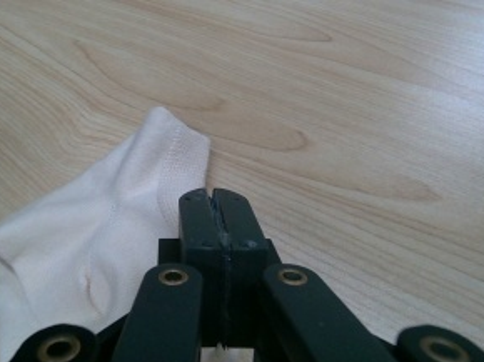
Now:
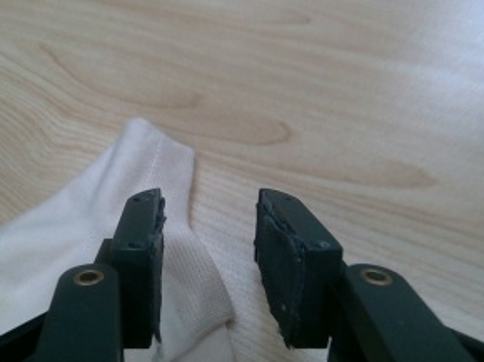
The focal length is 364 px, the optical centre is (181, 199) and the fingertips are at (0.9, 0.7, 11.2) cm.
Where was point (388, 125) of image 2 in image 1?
[398, 142]
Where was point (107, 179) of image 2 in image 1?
[129, 159]
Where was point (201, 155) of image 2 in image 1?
[221, 156]
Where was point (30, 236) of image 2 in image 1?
[57, 212]
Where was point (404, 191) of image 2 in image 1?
[410, 203]
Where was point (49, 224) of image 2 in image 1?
[74, 201]
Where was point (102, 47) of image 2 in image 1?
[133, 48]
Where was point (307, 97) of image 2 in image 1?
[325, 110]
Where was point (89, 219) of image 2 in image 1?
[111, 195]
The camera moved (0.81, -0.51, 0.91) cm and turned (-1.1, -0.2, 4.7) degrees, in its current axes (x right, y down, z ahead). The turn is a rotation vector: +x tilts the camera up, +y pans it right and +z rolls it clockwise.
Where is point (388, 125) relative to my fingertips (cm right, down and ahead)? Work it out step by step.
Same point in image 1: (398, 142)
Lens distortion: small
Without the rotation = (398, 142) rotated by (1.1, 0.2, -4.7) degrees = (395, 117)
Shift in y = 117 - 125 = -8 px, too small to triangulate
Depth ≈ 13.6 cm
Right of the camera = (x - centre x) * depth / focal length = (388 - 181) * 13.6 / 364 = 7.7 cm
Down from the camera = (y - centre y) * depth / focal length = (125 - 199) * 13.6 / 364 = -2.8 cm
From the fingertips = (right, down, depth) - fingertips = (7.7, -2.8, 13.6) - (0.9, 0.7, 11.2) = (6.8, -3.5, 2.4) cm
Between the fingers? no
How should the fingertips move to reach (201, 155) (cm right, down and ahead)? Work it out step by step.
Same point in image 1: (221, 156)
Lens distortion: small
Without the rotation = (221, 156) rotated by (1.1, 0.2, -4.7) degrees = (218, 146)
Shift in x = 218 - 201 = 17 px
Pixels from centre = 218 - 181 = 37 px
Depth = (focal length * move right - pixels from centre * move ahead) / shift = (364 * 0.81 - 37 * 0.91) / 17 = (294.84 - 33.67) / 17 = 261.17 / 17 = 15.4 cm
Right of the camera = (x - centre x) * depth / focal length = (201 - 181) * 15.4 / 364 = 0.8 cm
Down from the camera = (y - centre y) * depth / focal length = (155 - 199) * 15.4 / 364 = -1.9 cm
From the fingertips = (right, down, depth) - fingertips = (0.8, -1.9, 15.4) - (0.9, 0.7, 11.2) = (-0.1, -2.6, 4.2) cm
Between the fingers? no
